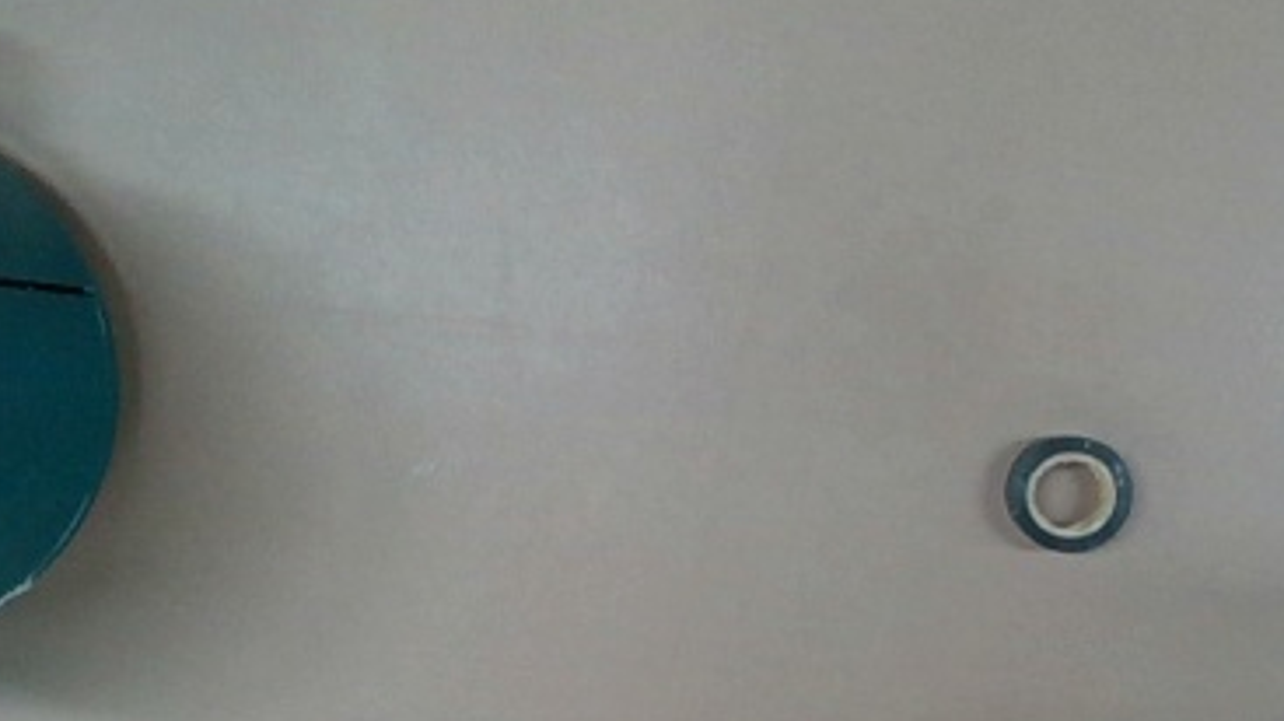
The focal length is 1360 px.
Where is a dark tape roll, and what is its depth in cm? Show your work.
Position in the image: (1051, 453)
Edge pixels: (1005, 493), (1131, 493)
Span in the image = 1131 − 1005 = 126 px
Physical span ≈ 5.6 cm
Distance = focal length × physical span / span in the image = 1360 × 5.6 / 126 = 60.4 cm
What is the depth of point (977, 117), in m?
0.596
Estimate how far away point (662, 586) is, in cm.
62.1
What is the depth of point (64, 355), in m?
0.569
